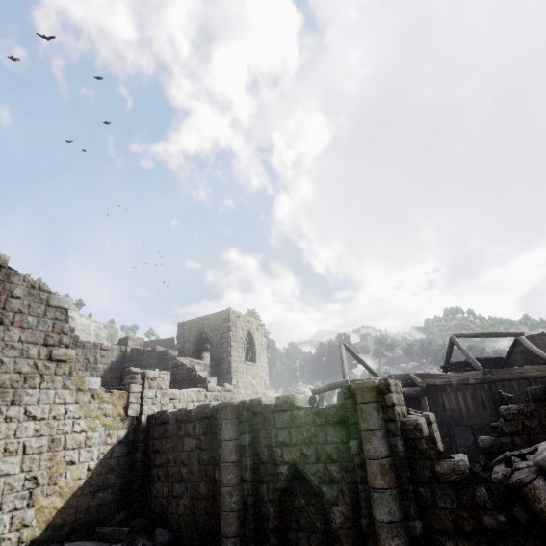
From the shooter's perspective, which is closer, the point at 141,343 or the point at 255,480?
the point at 255,480

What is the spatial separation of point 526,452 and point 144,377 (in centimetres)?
1290

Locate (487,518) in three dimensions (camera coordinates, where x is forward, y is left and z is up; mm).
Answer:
(6035, -4487, -5150)

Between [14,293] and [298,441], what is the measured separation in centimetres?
1040

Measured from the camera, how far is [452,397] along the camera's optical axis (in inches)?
770

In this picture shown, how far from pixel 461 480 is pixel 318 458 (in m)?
3.50

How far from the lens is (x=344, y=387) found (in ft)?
27.3

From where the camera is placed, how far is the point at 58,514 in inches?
375

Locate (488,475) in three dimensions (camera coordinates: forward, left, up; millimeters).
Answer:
(9735, -7226, -6806)

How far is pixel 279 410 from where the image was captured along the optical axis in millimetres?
9373

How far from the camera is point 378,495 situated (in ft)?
22.1

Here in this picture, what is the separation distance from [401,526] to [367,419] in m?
2.22

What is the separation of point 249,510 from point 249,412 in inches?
103

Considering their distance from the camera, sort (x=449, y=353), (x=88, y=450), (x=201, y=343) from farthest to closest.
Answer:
(x=201, y=343), (x=449, y=353), (x=88, y=450)

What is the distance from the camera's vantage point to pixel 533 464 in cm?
580

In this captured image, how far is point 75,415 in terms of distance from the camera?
1083 cm

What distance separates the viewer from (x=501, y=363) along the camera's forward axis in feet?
85.3

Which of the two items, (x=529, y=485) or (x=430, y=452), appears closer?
(x=529, y=485)

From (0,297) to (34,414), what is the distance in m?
3.91

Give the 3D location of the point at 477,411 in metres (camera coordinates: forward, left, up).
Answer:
(18.90, -13.13, -8.99)

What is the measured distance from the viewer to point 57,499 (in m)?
9.64

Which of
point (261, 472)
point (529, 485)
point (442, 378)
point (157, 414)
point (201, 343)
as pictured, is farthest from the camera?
point (201, 343)

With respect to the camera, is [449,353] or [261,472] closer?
[261,472]
